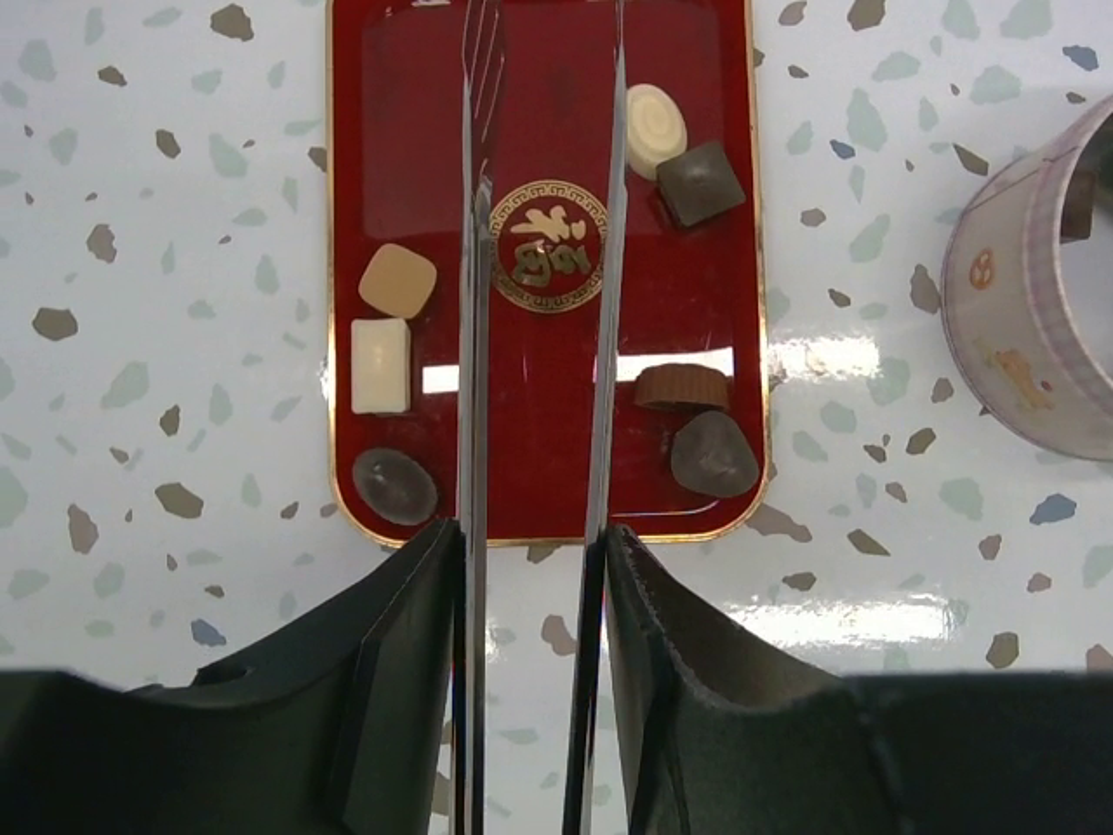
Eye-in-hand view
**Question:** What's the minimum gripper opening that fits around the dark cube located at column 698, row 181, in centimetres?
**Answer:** 2.7

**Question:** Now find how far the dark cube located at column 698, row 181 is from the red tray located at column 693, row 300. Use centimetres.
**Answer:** 4.6

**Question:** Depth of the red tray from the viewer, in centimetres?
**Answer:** 27.6

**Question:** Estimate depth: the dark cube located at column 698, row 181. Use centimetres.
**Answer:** 25.9

